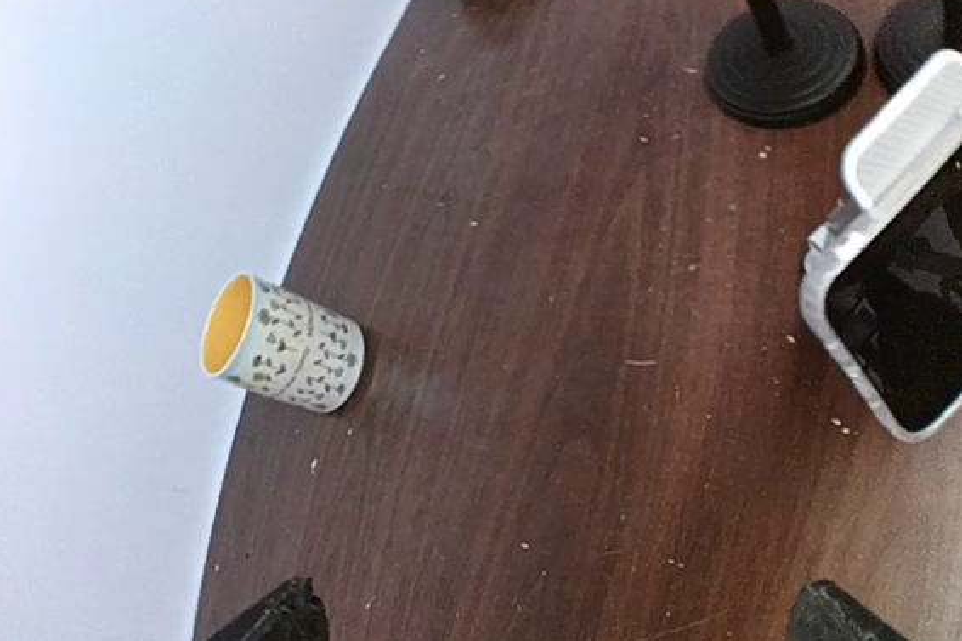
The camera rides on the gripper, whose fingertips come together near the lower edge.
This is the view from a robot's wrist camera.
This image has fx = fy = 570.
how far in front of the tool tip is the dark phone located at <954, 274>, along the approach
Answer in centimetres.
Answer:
The dark phone located at <954, 274>: 7.9 centimetres.
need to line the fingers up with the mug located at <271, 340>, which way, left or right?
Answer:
Left, that's it.
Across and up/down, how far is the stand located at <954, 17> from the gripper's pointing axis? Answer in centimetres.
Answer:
You'd move 22.7 centimetres to the right and 14.8 centimetres up.
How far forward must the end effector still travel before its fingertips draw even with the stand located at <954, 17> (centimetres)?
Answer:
Around 22.9 centimetres to go.
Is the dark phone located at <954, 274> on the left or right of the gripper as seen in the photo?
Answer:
Right for the dark phone located at <954, 274>.
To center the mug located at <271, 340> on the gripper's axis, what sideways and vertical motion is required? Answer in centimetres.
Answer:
To line the gripper up with the mug located at <271, 340> in its own frame, it should move 21.1 centimetres to the left and 8.3 centimetres down.
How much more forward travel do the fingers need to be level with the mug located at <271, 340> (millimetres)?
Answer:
The mug located at <271, 340>: 284 millimetres.
